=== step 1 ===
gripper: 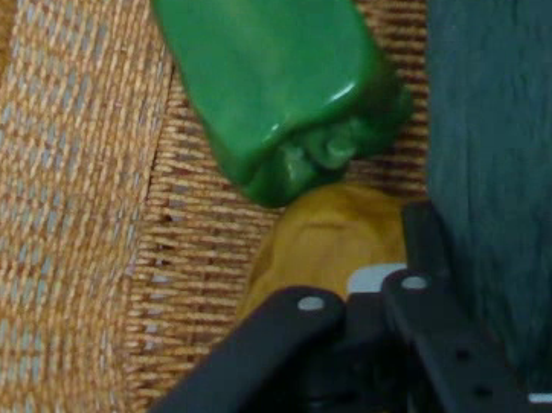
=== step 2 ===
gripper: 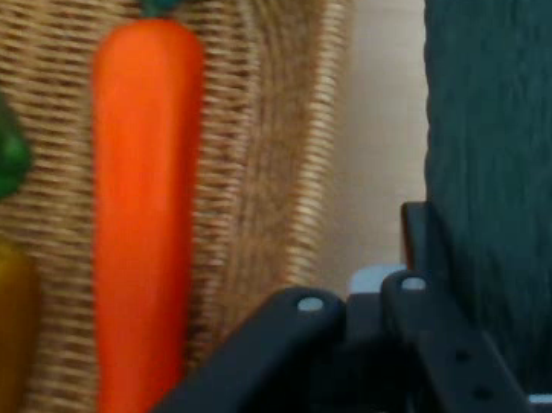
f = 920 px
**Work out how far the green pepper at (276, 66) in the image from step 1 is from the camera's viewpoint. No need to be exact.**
27 centimetres

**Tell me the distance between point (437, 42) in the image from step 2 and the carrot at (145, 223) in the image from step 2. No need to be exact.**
16 centimetres

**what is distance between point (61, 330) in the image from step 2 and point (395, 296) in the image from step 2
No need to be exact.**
22 centimetres

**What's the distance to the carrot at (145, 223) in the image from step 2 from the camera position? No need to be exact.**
32 centimetres

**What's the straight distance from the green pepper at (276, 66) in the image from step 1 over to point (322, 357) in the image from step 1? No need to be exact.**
14 centimetres

